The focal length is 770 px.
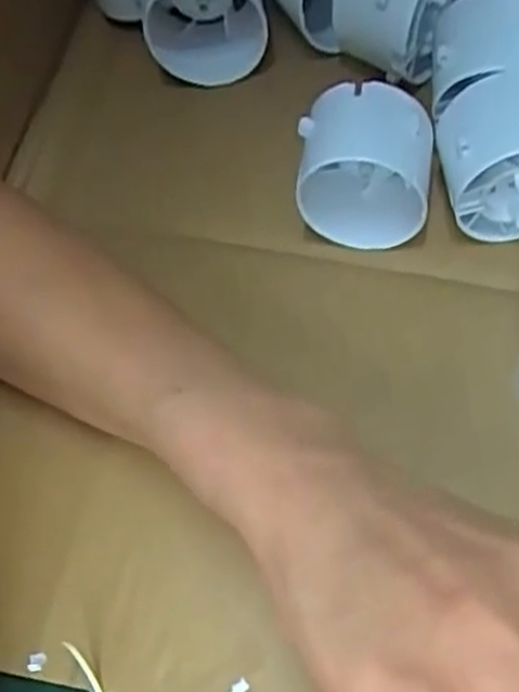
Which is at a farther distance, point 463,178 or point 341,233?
point 341,233

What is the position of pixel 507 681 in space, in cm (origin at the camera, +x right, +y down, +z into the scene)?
(5.1, 7.0, 14.5)

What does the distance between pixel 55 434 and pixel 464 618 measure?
194 mm

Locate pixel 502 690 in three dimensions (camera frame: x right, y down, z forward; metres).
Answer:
(0.050, 0.072, 0.146)

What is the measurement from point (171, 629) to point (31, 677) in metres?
0.055

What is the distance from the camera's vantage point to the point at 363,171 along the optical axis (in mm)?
326

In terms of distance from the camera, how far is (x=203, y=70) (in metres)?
0.384

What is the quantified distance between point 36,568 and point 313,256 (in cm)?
16.4

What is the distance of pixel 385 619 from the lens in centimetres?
16.4

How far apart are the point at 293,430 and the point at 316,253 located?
134mm

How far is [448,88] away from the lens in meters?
0.306

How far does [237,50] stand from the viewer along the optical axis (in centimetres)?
37.6

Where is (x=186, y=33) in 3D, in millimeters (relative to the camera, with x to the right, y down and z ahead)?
(-27, -129, 386)

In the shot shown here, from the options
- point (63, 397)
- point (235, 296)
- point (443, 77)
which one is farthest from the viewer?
point (235, 296)

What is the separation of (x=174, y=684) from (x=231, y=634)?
0.085 feet

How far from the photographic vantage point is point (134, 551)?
28.1 cm

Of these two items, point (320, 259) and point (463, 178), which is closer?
point (463, 178)

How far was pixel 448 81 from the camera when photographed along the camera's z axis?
12.06 inches

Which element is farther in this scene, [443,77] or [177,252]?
[177,252]

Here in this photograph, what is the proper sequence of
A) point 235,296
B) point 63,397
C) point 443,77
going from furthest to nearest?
point 235,296 → point 443,77 → point 63,397

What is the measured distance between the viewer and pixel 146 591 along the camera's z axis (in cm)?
27.4

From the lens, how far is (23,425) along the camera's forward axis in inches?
12.21

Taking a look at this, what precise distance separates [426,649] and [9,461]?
198 millimetres
